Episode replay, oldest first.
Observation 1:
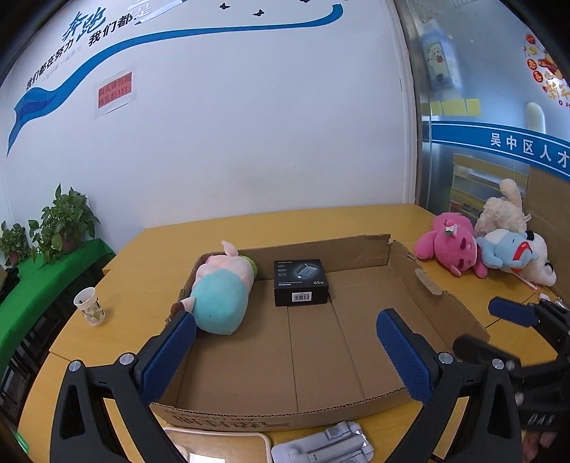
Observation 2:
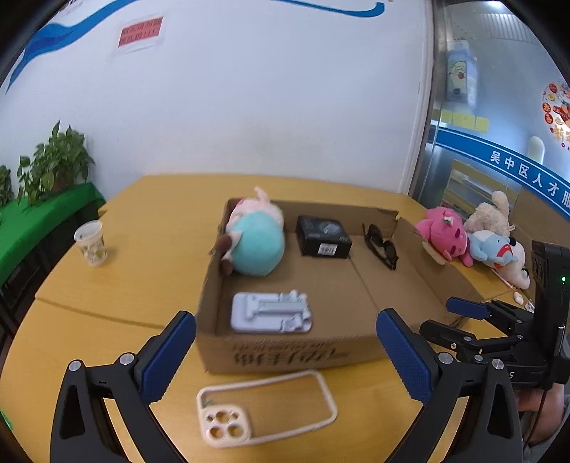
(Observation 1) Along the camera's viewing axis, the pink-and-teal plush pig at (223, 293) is 31.5 centimetres out.
